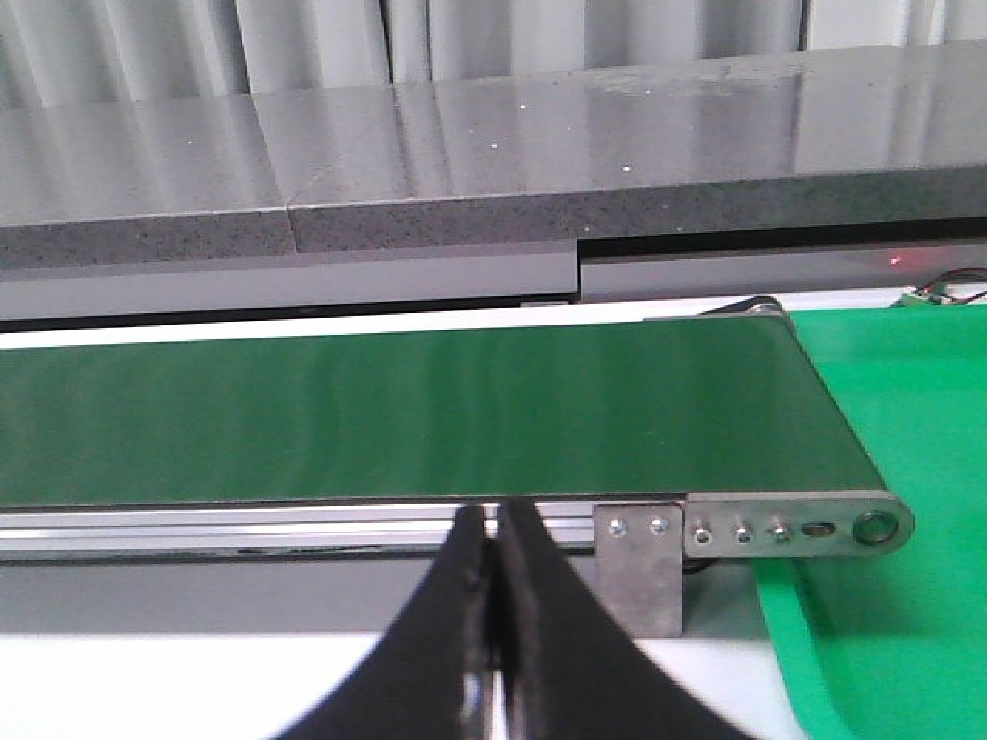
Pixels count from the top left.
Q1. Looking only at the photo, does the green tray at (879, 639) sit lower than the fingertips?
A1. Yes.

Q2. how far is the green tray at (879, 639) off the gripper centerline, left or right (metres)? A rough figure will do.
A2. That's 0.15 metres right.

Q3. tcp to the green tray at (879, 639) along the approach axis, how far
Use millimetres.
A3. About 143 millimetres along the axis.

